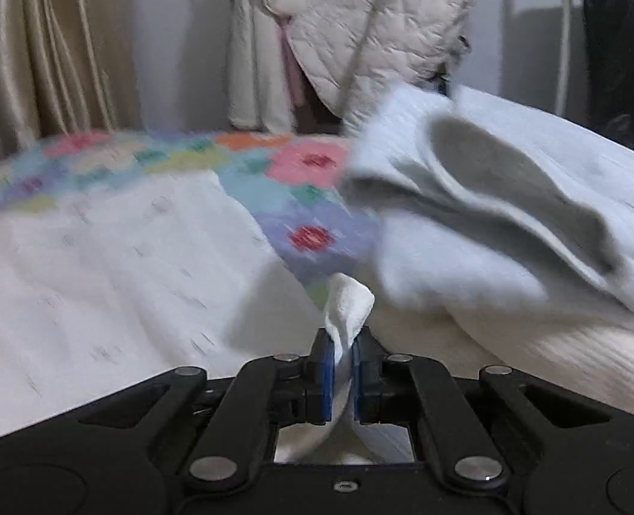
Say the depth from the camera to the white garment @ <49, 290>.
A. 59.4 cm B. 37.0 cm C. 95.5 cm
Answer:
B
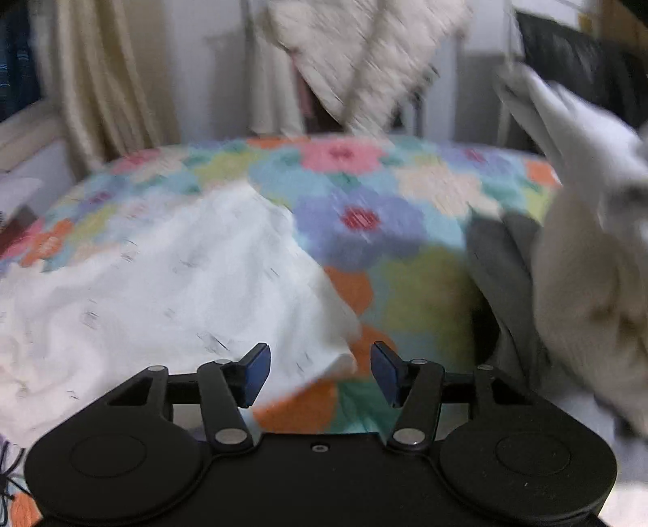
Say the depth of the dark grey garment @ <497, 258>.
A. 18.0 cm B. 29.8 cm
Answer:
A
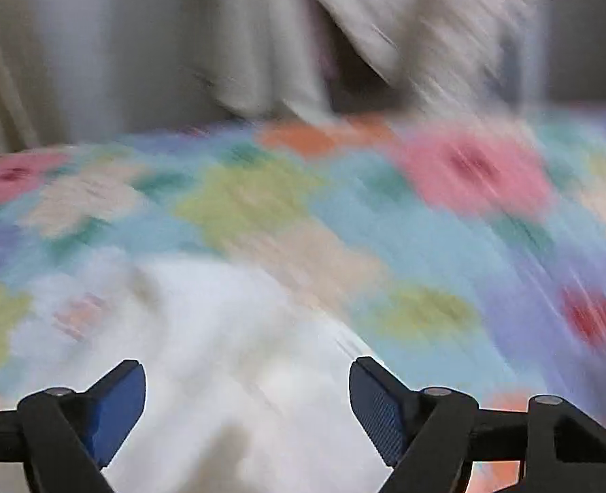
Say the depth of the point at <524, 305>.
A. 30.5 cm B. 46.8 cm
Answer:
A
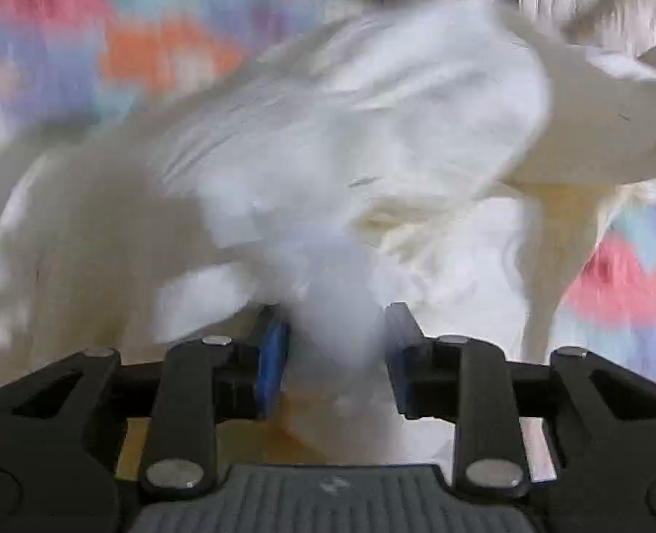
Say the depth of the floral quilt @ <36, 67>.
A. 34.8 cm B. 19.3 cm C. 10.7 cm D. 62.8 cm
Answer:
A
